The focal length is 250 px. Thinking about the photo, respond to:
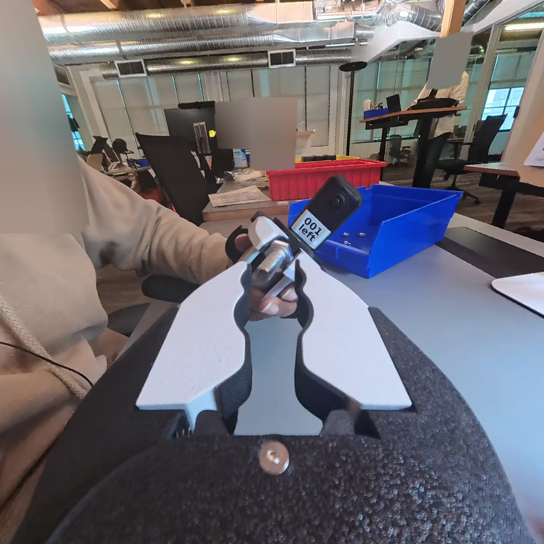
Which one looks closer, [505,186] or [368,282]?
[368,282]

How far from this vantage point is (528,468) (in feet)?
0.566

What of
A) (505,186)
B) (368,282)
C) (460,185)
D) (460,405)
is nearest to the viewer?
(460,405)

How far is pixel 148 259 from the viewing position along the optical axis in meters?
0.429

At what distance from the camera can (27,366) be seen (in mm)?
215

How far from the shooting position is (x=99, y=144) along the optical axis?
3.568 m

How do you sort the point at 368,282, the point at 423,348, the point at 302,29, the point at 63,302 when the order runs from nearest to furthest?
the point at 63,302 → the point at 423,348 → the point at 368,282 → the point at 302,29

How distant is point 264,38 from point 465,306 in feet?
20.752

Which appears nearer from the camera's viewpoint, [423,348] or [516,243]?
[423,348]

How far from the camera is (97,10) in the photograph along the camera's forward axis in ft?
13.715

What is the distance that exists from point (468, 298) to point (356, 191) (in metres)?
0.244

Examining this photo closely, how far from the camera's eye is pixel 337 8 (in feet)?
14.840

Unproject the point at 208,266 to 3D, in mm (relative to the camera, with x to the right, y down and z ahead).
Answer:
(-95, -6, 380)

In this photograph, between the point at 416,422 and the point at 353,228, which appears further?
the point at 353,228

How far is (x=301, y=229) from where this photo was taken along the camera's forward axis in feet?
0.998

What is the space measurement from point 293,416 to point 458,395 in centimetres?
18.6

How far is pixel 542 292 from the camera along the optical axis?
352 mm

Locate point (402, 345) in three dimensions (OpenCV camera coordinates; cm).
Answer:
(4.1, 2.3, 7.8)

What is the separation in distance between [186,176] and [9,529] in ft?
4.336

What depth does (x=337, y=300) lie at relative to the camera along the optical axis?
97 millimetres

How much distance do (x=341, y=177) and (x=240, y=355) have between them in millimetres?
250

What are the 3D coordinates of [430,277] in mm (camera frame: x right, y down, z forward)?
(264, 11, 418)

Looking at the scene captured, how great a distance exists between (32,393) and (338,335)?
252mm
